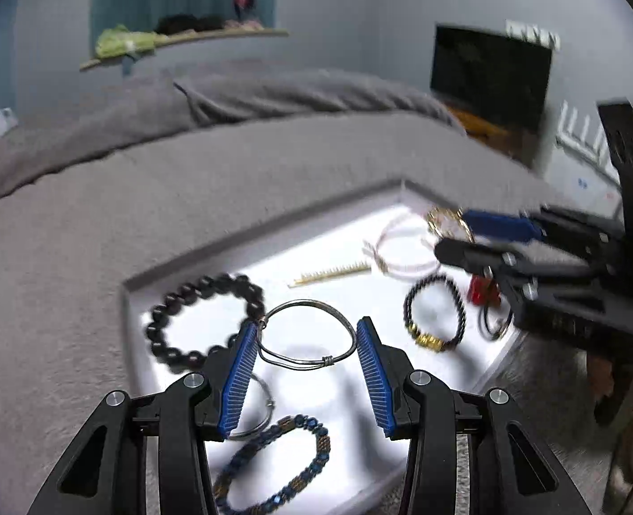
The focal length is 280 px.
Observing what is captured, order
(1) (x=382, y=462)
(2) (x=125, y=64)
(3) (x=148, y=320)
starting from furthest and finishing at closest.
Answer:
(2) (x=125, y=64)
(3) (x=148, y=320)
(1) (x=382, y=462)

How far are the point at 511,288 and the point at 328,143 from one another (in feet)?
1.359

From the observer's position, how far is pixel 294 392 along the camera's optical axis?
148 mm

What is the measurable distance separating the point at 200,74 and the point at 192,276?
0.950 m

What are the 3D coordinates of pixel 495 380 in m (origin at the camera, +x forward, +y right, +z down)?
(0.145, 0.123, 0.083)

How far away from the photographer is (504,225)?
0.154 metres

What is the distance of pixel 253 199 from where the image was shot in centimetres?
30.5

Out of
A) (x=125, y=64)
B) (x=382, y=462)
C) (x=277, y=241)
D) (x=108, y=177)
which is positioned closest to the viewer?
(x=382, y=462)

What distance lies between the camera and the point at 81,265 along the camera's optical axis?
0.217 m

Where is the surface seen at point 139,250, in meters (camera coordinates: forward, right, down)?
(0.238, -0.180, -0.008)

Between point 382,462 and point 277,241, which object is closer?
point 382,462

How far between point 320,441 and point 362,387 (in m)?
0.043

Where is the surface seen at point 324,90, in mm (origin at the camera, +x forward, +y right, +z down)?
(600, 22, -419)

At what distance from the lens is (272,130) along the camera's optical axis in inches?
20.01

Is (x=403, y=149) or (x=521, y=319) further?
(x=403, y=149)

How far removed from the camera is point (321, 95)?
60.0 cm

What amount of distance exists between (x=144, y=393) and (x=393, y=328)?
165 mm

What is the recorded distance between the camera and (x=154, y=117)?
484 mm

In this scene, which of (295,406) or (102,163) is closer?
(295,406)

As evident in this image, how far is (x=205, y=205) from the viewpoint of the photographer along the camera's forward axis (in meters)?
0.296

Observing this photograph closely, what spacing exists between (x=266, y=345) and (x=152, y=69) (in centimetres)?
220.4

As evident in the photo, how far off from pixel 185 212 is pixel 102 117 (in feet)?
1.587

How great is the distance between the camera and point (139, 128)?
476 millimetres
